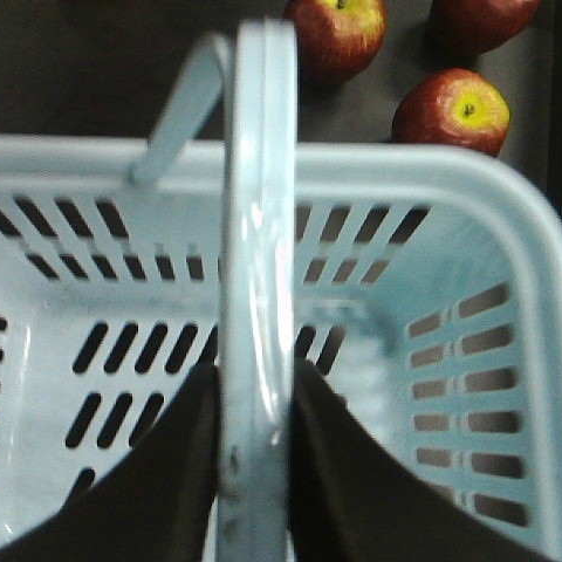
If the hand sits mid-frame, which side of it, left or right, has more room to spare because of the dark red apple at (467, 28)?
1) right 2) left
2

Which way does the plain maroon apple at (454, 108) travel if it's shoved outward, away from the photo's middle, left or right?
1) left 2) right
2

